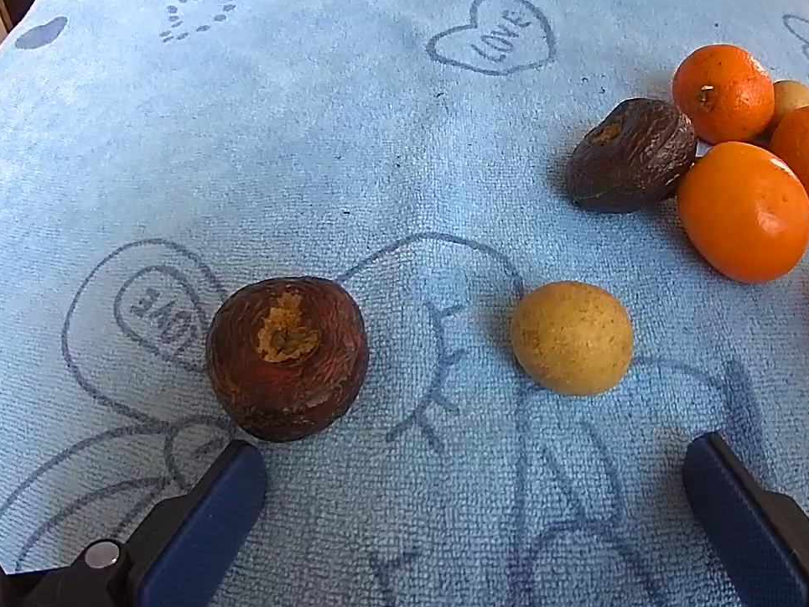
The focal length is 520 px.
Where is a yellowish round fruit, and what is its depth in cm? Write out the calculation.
Location: (573, 336)
Edges: (510, 338), (633, 338)
Apparent span = 633 - 510 = 123 px
Physical span ≈ 2.7 cm
Distance from the camera = focal length × physical span / apparent span = 520 × 2.7 / 123 = 11.4 cm
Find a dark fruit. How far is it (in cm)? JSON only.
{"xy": [630, 154], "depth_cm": 13.4}
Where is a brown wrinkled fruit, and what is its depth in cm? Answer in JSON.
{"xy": [287, 357], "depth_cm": 10.4}
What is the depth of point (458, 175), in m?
0.162
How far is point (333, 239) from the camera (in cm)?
14.7
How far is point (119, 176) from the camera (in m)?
0.169
